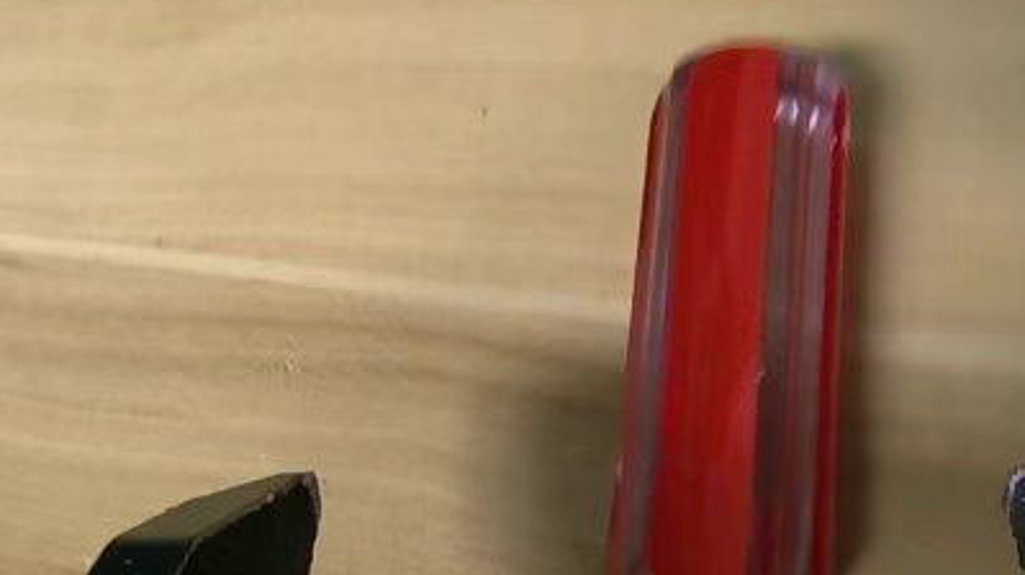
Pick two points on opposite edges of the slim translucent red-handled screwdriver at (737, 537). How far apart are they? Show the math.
Actual span ~ 2.4 cm
Opposite edges: (608, 526), (834, 546)
Apparent span = sqrt((834 - 608)**2 + (546 - 526)**2) = 227 px
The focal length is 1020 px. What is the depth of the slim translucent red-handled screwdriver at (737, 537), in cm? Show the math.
Depth = focal length * actual span / apparent span = 1020 * 2.4 / 227 = 10.8 cm
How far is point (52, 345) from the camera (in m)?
0.17
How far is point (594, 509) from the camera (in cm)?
12.5
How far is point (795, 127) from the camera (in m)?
0.11
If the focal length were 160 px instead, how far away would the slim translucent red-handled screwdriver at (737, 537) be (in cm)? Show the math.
Depth = focal length * actual span / apparent span = 160 * 2.4 / 227 = 1.7 cm
